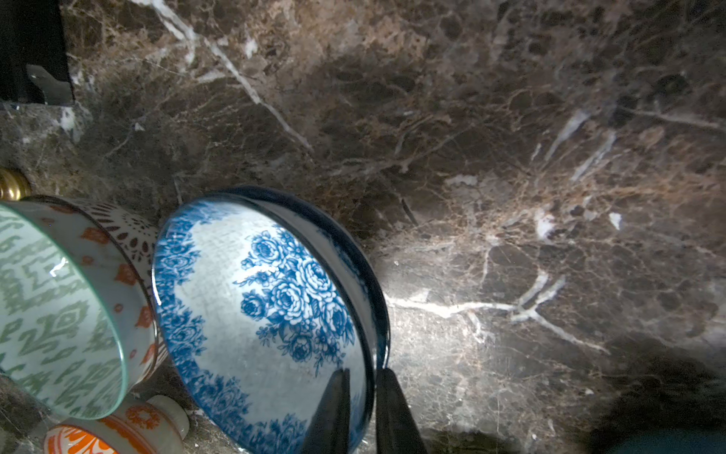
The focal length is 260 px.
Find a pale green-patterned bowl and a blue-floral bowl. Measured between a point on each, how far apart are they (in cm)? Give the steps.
Pale green-patterned bowl: at (76, 327), depth: about 17.1 cm
Blue-floral bowl: at (261, 324), depth: about 15.3 cm
Offset in the image plane: about 13.2 cm
Depth offset = 17.1 - 15.3 = 1.8 cm
Distance = sqrt(offset in the image plane^2 + depth offset^2) = sqrt(13.2^2 + 1.8^2) = 13.3 cm
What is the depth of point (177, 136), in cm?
17.0
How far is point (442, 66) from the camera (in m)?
0.124
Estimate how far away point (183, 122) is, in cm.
16.6
